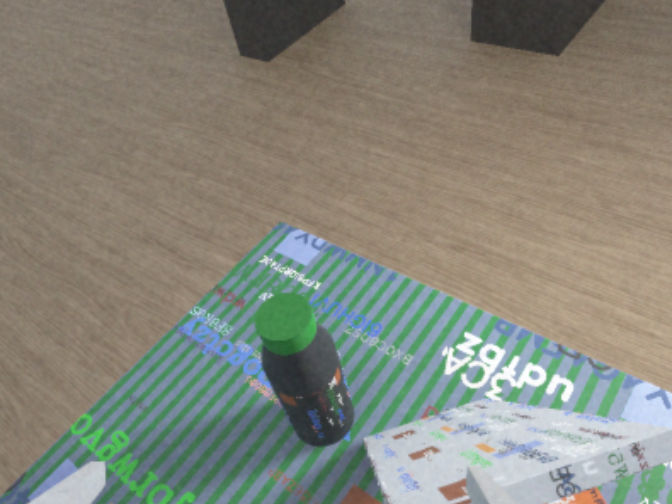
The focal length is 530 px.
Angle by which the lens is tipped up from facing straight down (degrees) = 44
